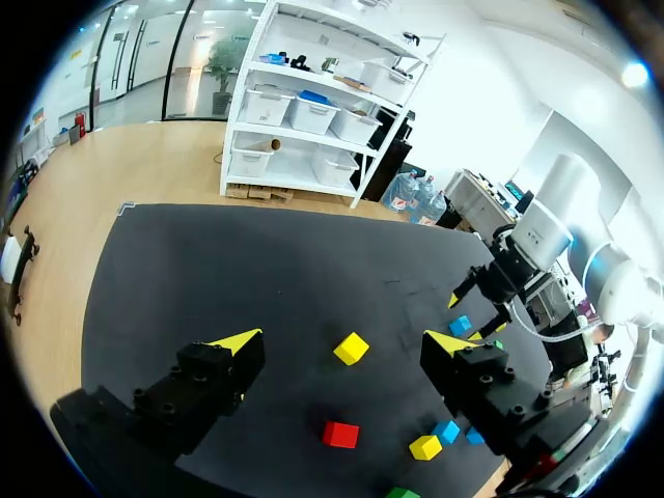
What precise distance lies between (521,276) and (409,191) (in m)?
1.88

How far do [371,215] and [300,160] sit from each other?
31.45 inches

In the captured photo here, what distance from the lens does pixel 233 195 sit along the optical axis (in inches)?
55.49

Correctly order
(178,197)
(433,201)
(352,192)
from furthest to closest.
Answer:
(433,201), (352,192), (178,197)

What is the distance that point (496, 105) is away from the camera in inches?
68.35

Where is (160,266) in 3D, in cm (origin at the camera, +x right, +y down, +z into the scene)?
(-26.5, 1.8, 23.7)

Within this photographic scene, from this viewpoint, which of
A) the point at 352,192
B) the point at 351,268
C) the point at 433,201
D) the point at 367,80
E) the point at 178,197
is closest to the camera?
the point at 351,268

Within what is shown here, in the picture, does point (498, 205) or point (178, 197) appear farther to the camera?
point (498, 205)

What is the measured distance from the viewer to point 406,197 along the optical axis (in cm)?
205.4

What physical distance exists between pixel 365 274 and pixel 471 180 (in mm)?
2710

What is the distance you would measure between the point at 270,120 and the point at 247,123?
0.14 m

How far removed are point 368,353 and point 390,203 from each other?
1.98 m

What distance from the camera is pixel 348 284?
368 mm

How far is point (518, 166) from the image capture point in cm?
229.6

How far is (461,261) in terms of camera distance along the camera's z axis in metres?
0.60

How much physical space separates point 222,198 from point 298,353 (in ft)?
4.84

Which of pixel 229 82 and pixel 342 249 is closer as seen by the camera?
pixel 342 249

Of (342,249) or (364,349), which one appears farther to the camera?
(342,249)

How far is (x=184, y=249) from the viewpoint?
10.81 inches

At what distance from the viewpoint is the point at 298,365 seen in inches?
9.67

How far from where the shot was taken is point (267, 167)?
4.905 feet

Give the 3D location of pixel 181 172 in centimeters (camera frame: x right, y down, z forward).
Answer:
(-133.7, -67.2, 136.2)

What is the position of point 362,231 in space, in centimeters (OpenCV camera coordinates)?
(4.6, -4.8, 48.6)
